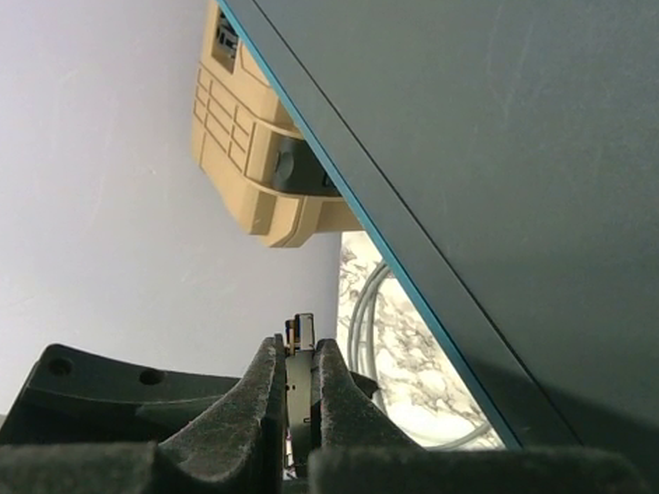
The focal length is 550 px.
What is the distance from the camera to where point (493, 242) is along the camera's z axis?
0.13 metres

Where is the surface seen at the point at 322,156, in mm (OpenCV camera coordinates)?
(-3, -33, 203)

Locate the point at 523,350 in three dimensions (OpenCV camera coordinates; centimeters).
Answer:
(4.6, 2.4, 12.8)

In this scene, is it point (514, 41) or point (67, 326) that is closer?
point (514, 41)

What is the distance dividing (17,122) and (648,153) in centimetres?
65.9

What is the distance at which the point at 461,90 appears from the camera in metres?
0.14

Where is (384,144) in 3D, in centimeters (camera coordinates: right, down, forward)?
(1.7, -3.1, 17.0)

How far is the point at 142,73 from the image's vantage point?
26.16 inches

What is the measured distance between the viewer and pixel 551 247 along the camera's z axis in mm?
119

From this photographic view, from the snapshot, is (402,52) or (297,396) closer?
(297,396)

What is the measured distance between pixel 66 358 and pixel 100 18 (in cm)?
55.5

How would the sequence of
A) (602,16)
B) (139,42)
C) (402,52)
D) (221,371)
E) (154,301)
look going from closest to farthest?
1. (602,16)
2. (402,52)
3. (139,42)
4. (154,301)
5. (221,371)

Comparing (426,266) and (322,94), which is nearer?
(426,266)

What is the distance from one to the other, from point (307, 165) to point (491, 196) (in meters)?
0.36

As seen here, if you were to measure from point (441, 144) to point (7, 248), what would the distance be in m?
0.61

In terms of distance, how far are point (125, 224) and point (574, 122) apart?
0.64 m

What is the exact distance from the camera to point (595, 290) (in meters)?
0.11

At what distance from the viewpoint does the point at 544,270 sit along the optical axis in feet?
0.40

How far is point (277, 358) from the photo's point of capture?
126 millimetres

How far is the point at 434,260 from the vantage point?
6.02 inches

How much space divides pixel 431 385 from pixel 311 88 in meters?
0.48

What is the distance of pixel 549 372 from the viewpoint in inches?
4.78

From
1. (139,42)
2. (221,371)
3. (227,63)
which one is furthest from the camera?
(221,371)
